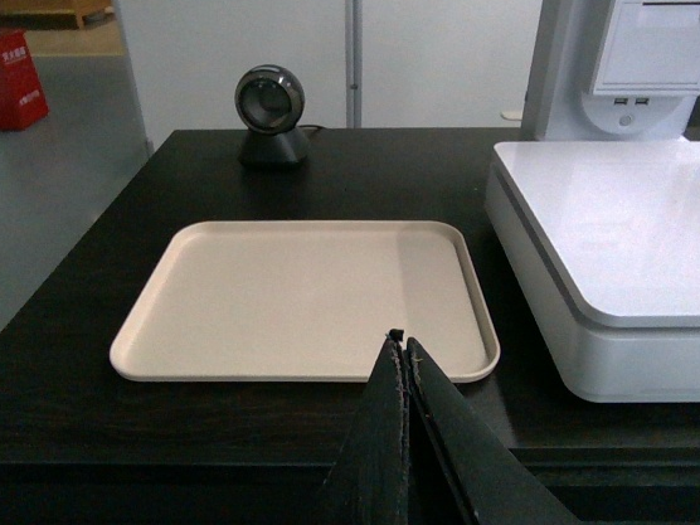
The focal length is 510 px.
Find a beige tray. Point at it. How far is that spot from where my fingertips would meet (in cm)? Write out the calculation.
Where the fingertips would meet: at (399, 349), depth: about 10.0 cm
Beige tray: at (268, 299), depth: about 46.3 cm
Forward = object depth - fingertip depth = 46.3 - 10.0 = 36.3 cm
Right of the fingertips: about -8.8 cm
Down from the fingertips: about 3.6 cm
Distance = sqrt(forward^2 + right^2 + down^2) = sqrt(36.3^2 + (-8.8)^2 + 3.6^2) = 37.5 cm
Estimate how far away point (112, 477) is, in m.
0.348
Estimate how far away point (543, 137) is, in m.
0.633
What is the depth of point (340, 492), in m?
0.063
